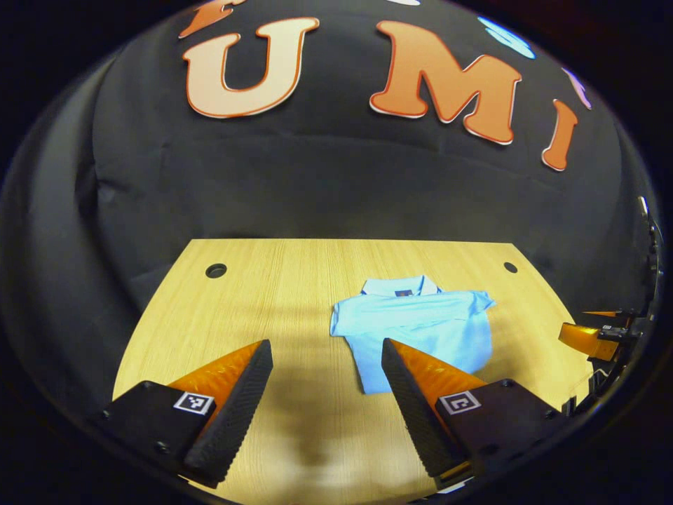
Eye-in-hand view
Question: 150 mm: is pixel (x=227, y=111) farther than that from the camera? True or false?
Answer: True.

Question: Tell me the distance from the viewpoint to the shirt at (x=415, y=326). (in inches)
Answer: 15.6 in.

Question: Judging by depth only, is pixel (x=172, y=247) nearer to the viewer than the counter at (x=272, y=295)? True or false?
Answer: False.

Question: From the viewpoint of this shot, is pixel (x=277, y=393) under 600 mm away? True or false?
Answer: True.

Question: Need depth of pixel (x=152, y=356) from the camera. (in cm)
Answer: 28.1 cm.

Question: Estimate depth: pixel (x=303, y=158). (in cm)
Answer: 44.3 cm.

